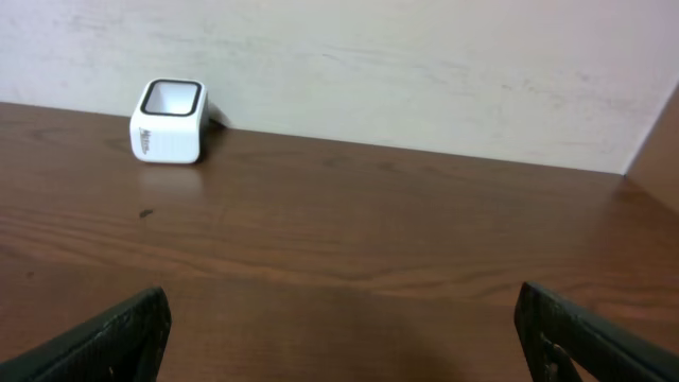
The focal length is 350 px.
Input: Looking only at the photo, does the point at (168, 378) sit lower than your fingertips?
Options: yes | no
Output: yes
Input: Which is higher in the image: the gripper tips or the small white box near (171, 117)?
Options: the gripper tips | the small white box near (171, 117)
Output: the small white box near (171, 117)
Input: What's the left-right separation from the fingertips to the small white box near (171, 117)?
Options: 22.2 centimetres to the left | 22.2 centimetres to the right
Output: 22.2 centimetres to the left
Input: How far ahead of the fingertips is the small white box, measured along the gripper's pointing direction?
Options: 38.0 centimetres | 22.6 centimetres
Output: 38.0 centimetres
